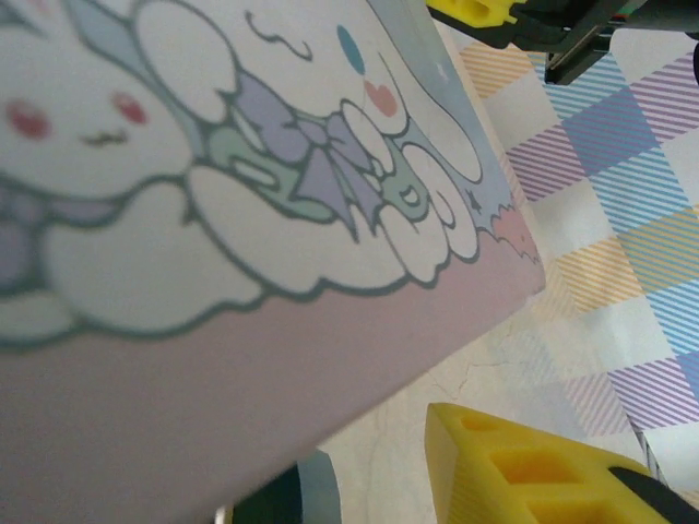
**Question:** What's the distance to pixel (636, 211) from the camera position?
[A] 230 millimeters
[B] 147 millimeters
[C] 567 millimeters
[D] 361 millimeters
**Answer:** C

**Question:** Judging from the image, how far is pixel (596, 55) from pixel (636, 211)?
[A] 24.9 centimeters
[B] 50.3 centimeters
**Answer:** B

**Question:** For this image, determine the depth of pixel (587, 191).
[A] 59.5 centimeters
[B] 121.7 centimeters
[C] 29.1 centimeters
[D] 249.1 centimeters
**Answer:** A

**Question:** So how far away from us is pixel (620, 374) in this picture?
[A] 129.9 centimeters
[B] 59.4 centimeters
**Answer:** B

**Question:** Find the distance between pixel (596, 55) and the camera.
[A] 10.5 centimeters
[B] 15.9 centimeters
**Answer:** B

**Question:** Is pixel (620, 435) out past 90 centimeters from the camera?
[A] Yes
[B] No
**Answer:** B

